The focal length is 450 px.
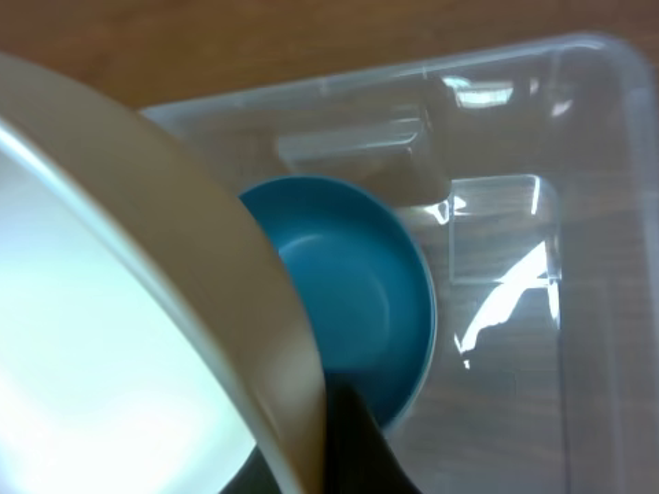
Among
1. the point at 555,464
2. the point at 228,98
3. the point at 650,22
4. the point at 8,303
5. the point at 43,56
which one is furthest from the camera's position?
the point at 43,56

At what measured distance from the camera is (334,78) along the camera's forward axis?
22.8cm

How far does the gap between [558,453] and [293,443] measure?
27.2 centimetres

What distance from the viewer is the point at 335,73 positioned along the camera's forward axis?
0.379 m

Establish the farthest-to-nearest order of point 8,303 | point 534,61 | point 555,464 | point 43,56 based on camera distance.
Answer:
1. point 43,56
2. point 555,464
3. point 534,61
4. point 8,303

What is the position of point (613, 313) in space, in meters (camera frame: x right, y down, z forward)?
(0.176, 0.041, 0.280)

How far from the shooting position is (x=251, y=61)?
410 millimetres

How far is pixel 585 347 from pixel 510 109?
6.15 inches

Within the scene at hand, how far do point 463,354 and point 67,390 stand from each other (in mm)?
240

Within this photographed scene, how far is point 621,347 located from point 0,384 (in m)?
0.315

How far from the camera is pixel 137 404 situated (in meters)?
0.137

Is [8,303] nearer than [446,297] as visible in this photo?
Yes

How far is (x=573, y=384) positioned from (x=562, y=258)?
8.0 cm

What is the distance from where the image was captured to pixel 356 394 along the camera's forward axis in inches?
3.32

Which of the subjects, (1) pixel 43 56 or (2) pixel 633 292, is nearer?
(2) pixel 633 292

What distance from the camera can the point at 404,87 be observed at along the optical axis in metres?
0.230

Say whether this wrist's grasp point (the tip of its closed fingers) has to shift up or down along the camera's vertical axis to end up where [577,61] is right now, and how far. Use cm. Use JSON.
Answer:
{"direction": "up", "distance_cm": 11.7}

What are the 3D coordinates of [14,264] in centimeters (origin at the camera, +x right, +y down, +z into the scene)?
(-9.2, 0.5, 12.7)

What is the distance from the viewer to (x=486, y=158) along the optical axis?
11.87 inches

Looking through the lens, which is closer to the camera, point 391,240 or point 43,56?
point 391,240

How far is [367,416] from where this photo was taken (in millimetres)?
76

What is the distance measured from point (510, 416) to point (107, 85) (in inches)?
19.07

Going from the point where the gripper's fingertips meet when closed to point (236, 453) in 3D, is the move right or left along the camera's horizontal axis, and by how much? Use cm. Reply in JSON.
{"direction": "left", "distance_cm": 2.5}

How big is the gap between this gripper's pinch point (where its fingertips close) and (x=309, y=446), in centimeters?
2.3

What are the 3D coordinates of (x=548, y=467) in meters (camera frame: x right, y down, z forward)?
(0.134, 0.135, 0.274)

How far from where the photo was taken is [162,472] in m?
0.138

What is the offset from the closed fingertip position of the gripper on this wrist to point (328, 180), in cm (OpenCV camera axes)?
(0.2, -7.3, 16.2)
